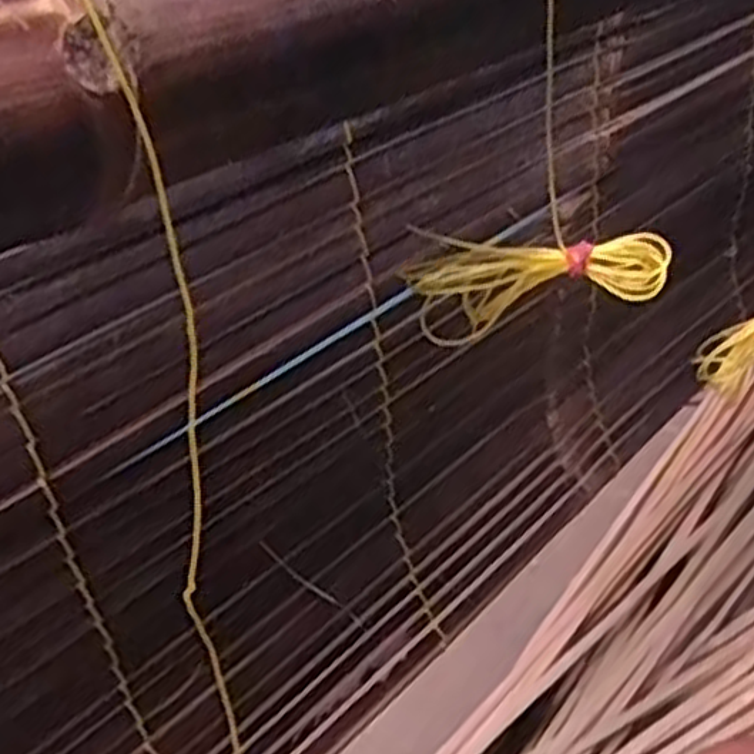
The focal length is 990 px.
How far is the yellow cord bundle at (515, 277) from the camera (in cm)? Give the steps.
Endpoints: (405, 282), (667, 277)
Physical span ≈ 9.4 cm
Span in the image = √((667 − 405)² + (282 − 277)²) = 262 px
Distance = focal length × physical span / span in the image = 990 × 9.4 / 262 = 35.5 cm
